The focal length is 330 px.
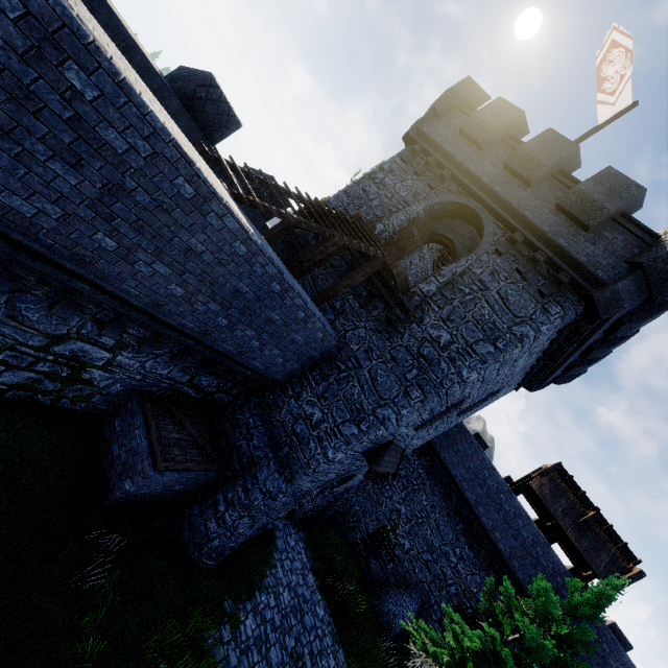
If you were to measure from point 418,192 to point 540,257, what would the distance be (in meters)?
5.37

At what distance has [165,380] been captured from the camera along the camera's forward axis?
9469 millimetres

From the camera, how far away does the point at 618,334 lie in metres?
12.0

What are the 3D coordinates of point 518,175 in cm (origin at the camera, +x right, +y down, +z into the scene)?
(643, -552, 1166)

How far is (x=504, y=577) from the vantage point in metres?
13.2

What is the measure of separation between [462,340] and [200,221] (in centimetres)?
842

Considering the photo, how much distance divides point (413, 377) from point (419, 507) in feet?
49.2

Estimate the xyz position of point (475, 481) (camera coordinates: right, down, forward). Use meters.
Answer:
(8.81, 9.20, 20.81)

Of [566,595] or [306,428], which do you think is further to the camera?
[566,595]

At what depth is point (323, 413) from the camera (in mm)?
11195

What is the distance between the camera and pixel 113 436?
29.0 feet

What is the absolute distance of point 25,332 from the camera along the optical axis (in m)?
6.32

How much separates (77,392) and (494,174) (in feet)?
48.2

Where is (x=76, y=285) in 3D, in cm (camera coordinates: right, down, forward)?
(-431, -81, 560)

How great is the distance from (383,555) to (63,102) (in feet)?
81.9

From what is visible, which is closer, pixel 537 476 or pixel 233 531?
pixel 233 531

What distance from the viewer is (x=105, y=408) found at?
9.24 m

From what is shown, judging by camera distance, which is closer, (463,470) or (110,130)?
(110,130)

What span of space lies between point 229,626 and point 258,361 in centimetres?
726

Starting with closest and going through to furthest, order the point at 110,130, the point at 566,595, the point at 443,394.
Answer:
the point at 110,130 → the point at 443,394 → the point at 566,595

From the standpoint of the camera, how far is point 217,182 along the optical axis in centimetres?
584

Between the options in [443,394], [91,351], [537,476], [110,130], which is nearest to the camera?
[110,130]

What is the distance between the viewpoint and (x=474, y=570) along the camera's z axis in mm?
19594
